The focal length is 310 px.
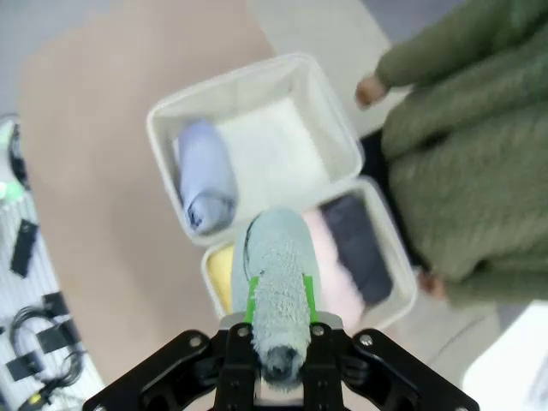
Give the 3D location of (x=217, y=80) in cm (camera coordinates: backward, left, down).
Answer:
(-44.5, 9.4, -20.4)

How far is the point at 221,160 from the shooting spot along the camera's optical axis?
1.589 feet

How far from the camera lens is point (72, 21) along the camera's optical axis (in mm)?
1183

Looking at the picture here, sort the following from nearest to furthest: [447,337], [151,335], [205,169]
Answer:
[205,169] < [151,335] < [447,337]

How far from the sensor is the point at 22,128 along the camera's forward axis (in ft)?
1.712

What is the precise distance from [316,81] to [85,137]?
46.7 centimetres

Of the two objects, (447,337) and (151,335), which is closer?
(151,335)

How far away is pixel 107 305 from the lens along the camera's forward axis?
51.8cm

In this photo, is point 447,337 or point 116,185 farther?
point 447,337

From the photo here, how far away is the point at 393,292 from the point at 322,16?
164.9 centimetres

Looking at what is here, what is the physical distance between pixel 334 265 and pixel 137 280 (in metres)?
0.359

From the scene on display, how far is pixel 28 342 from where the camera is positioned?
1.947 ft

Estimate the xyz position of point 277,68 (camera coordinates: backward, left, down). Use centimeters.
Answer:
(-47.0, 0.0, -23.5)

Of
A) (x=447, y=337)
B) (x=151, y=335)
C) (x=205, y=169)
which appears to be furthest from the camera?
(x=447, y=337)

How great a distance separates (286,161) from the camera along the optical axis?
57.5 centimetres

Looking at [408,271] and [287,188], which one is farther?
[287,188]

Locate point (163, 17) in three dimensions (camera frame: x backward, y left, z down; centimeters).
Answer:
(-58.2, 26.3, -44.6)

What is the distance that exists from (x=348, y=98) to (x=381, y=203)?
122.3 cm

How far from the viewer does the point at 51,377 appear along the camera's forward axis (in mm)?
593

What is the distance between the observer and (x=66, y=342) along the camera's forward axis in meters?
0.610

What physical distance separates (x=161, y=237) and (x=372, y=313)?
1.313 ft

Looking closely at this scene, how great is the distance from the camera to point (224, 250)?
1.481 feet

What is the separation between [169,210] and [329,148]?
0.311 m
